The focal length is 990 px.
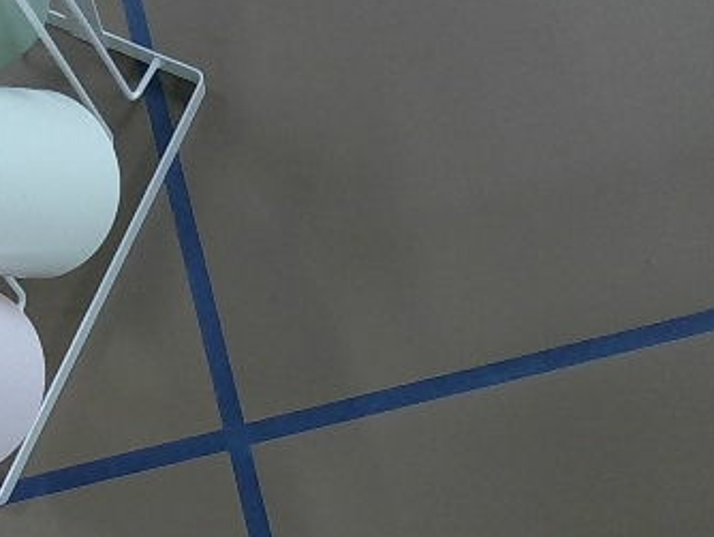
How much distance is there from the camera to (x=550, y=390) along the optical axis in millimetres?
466

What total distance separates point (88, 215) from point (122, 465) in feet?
0.444

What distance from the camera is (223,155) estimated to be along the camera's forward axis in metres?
0.484

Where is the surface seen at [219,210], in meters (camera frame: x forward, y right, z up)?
(0.476, -0.066, 0.028)

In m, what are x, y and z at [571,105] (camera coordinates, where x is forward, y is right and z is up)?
(0.503, 0.103, 0.078)

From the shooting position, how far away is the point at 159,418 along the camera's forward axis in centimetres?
44.8

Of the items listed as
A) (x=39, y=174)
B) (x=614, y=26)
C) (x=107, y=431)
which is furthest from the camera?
(x=614, y=26)

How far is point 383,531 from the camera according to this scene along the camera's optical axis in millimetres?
443

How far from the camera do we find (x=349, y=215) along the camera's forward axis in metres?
0.481

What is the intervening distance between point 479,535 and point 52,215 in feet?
0.775

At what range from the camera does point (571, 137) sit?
19.64 inches

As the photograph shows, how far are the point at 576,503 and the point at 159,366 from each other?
0.648 feet

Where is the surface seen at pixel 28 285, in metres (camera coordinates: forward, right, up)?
(0.459, -0.156, -0.008)

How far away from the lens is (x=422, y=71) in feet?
1.649

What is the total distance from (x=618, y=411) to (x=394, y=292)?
0.114m

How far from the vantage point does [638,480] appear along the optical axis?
1.503 feet

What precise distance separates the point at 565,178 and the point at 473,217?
4.8 centimetres

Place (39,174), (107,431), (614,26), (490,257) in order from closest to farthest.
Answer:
(39,174)
(107,431)
(490,257)
(614,26)

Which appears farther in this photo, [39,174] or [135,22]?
[135,22]

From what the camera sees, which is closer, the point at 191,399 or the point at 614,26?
the point at 191,399

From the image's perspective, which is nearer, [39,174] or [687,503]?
[39,174]

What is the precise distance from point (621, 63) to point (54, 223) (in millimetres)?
299

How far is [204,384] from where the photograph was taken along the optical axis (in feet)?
1.490
